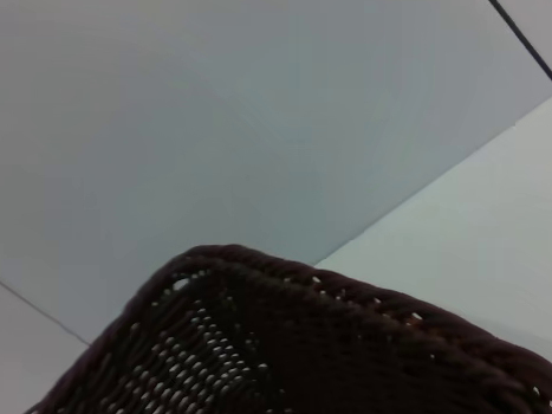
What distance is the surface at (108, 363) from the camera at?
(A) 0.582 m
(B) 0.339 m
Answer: (B) 0.339 m
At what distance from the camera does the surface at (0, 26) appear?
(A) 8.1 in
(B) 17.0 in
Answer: (B) 17.0 in
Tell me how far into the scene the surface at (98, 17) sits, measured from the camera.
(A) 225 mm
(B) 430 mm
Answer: (B) 430 mm
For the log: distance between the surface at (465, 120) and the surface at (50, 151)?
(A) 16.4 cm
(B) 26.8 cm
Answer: (B) 26.8 cm
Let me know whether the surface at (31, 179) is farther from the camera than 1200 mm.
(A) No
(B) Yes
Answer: (A) No
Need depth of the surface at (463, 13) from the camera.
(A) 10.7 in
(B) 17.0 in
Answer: (B) 17.0 in
